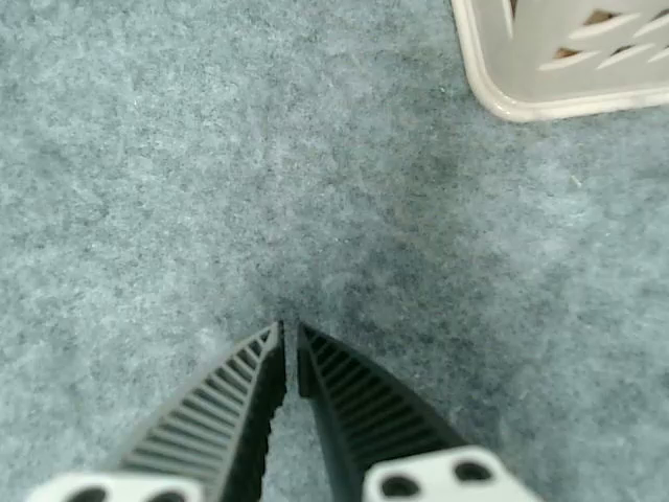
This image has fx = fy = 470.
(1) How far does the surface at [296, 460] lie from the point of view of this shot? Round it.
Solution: about 14 cm
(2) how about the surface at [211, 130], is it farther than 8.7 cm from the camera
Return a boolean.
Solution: true
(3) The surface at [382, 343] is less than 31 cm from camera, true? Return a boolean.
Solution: true
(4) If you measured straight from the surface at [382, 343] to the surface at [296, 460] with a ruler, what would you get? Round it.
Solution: about 4 cm
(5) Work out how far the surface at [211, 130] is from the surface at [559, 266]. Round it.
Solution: about 12 cm
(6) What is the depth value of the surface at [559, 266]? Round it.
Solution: about 14 cm
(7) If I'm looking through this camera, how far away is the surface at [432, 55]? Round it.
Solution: about 15 cm
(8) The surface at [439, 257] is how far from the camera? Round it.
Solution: about 14 cm
